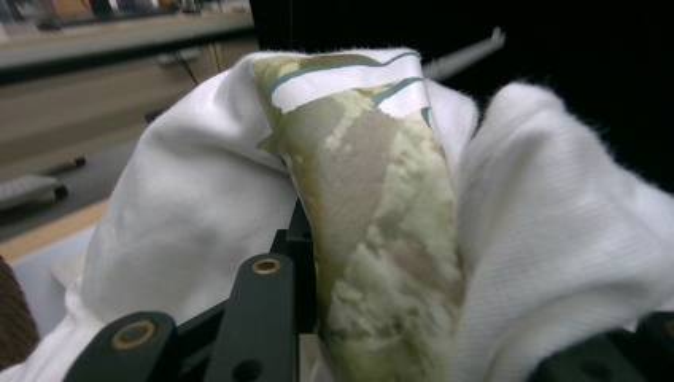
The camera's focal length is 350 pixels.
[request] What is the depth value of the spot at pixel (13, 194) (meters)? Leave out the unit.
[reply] 1.439
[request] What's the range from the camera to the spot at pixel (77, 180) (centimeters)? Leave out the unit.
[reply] 167.1
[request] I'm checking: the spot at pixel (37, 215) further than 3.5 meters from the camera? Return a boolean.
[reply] False
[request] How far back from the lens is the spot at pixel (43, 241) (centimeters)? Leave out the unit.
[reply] 42.8
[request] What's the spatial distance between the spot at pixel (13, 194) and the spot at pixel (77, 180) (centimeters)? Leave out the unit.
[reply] 25.8
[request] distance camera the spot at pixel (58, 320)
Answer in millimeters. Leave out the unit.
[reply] 324
